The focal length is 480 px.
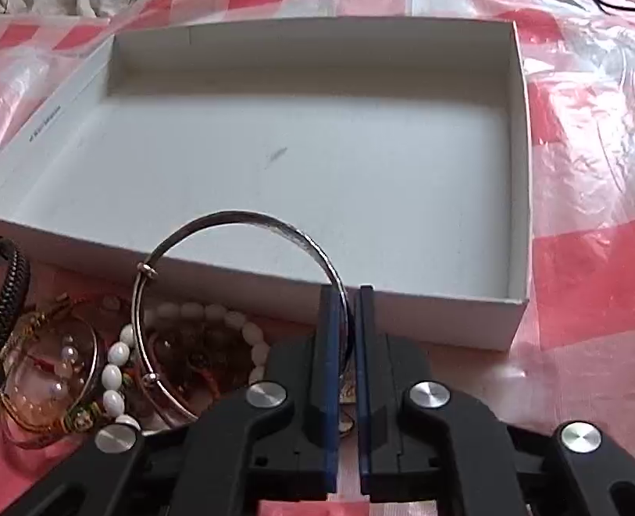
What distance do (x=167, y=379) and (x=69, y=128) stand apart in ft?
0.720

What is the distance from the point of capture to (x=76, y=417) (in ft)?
0.524

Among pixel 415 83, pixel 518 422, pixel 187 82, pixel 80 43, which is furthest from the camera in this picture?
pixel 80 43

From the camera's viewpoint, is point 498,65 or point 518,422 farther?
point 498,65

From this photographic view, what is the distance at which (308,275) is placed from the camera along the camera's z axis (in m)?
0.202

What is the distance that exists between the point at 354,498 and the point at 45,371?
0.475 feet

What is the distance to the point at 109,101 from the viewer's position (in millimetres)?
321

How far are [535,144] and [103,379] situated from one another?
0.728 ft

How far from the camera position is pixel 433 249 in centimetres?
20.1

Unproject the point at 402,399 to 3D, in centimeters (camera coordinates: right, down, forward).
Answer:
(1.4, 2.5, 8.1)

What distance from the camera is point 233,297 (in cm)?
18.6

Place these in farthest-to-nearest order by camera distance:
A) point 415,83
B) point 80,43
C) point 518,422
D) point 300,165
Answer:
point 80,43, point 415,83, point 300,165, point 518,422

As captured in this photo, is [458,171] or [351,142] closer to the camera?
[458,171]

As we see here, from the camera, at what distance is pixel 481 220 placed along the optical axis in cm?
20.4

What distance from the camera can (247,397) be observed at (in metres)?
0.082

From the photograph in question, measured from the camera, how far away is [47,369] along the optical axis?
0.631ft

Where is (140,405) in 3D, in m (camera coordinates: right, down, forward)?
(-0.066, 0.057, 0.168)

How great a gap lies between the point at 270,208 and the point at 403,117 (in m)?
0.090

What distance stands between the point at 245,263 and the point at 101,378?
0.081m

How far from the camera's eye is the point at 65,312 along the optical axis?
0.199 metres

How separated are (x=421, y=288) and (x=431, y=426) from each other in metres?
0.119

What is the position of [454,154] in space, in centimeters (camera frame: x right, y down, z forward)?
(6.8, -5.1, 23.0)

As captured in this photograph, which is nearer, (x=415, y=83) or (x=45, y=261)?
(x=45, y=261)
